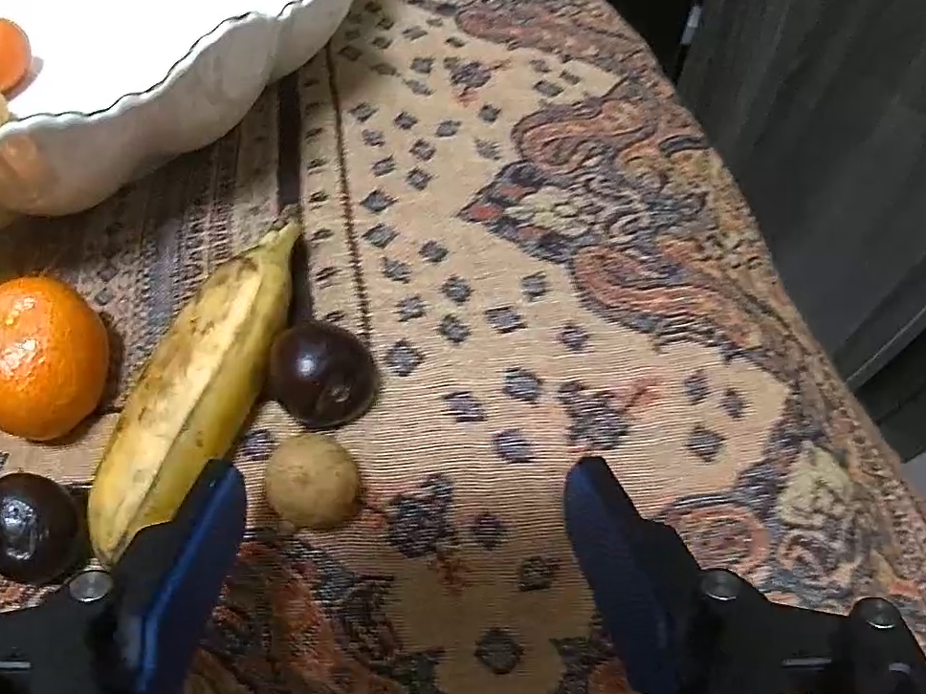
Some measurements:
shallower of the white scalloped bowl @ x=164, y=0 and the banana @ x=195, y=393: banana
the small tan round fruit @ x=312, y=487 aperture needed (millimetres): 22
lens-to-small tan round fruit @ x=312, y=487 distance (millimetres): 124
